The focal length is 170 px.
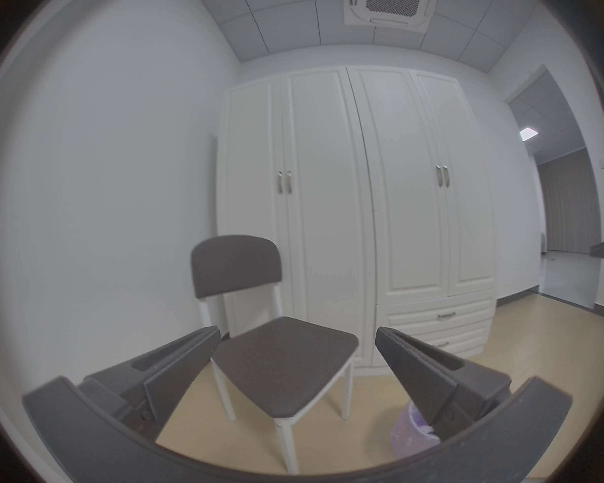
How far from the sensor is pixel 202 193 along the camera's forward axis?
102.9 cm

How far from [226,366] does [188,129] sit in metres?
1.269

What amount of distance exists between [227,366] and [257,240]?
1.544 ft

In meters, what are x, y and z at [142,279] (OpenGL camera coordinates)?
(-0.708, -0.165, -0.578)

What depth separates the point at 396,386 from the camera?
65.7 centimetres

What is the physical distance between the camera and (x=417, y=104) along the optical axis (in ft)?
2.273

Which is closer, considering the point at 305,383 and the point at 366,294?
the point at 305,383

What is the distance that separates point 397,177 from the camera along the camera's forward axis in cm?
73.4

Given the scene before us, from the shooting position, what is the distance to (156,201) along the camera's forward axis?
67.5 centimetres

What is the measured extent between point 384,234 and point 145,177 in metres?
1.149

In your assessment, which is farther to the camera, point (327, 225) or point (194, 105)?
point (194, 105)

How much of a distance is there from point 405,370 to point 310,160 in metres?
0.855

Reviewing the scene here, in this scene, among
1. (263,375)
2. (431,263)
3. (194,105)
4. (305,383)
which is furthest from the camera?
(194,105)

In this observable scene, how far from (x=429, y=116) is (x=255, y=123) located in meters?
0.963

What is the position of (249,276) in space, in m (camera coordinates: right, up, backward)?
(-0.199, -0.133, -0.626)

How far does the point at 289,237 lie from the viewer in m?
0.816

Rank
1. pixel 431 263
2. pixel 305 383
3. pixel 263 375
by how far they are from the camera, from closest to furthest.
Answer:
pixel 305 383
pixel 263 375
pixel 431 263

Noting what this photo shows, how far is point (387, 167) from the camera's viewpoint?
739 millimetres

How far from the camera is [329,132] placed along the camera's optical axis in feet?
2.533

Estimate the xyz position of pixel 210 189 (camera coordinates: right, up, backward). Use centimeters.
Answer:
(-65.0, 37.9, -111.9)

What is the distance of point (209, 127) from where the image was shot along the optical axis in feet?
3.464

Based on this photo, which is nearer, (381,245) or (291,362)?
(291,362)

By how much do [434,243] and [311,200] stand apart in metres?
0.636
